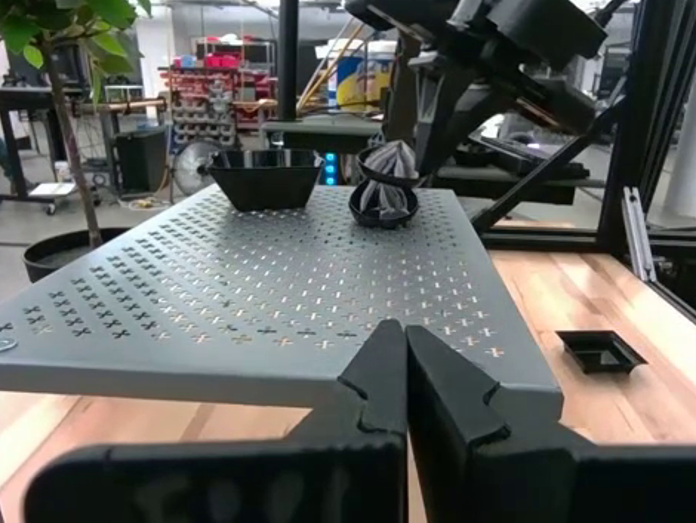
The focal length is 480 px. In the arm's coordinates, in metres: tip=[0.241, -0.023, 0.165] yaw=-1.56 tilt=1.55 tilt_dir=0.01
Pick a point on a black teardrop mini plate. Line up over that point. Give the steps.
Black teardrop mini plate: pixel (385, 208)
Going straight down, the gripper lands at: (404, 447)
Error right in the picture: about 0.003 m
Error up in the picture: about 0.224 m
Picture right, in the arm's axes = (cos(yaw), sin(yaw)) = (cos(-1.56), sin(-1.56)) = (0.011, -1.000)
Picture up, in the arm's axes = (-sin(yaw), cos(yaw)) = (1.000, 0.011)
Move = error right * picture right + error up * picture up = 0.003 * (0.011, -1.000) + 0.224 * (1.000, 0.011) = (0.224, -0.001) m
Target = tip + move = (0.241, -0.023) + (0.224, -0.001) = (0.465, -0.024) m
Length of the move = sqrt(0.224^2 + (-0.001)^2) = 0.224 m
Lined up before the move (within 0.02 m)? 0.224 >= 0.02, so no
